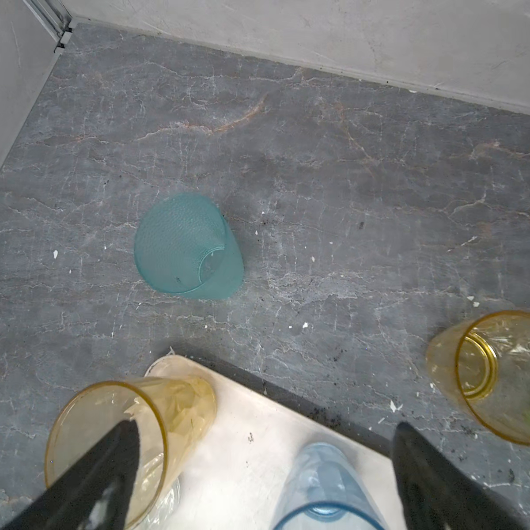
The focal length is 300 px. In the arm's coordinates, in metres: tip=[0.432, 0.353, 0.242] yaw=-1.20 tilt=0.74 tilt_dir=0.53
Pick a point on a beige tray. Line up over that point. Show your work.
Beige tray: at (240, 462)
Going straight down, the gripper lands at: (298, 378)
Gap right in the image ≈ -0.059 m
Gap up in the image ≈ -0.077 m
Image right, in the arm's axes = (cos(yaw), sin(yaw)) = (cos(-1.20), sin(-1.20)) = (0.362, -0.932)
Image up, in the arm's axes = (-sin(yaw), cos(yaw)) = (0.932, 0.362)
Move = gap right × image right + gap up × image up = -0.059 × (0.362, -0.932) + (-0.077) × (0.932, 0.362) = (-0.093, 0.027) m
New position = tip + move = (0.432, 0.353) + (-0.093, 0.027) = (0.339, 0.380) m
Length of the move = √((-0.093)² + 0.027²) = 0.097 m
Already lined up (within 0.02 m)? 0.097 ≥ 0.02, so no
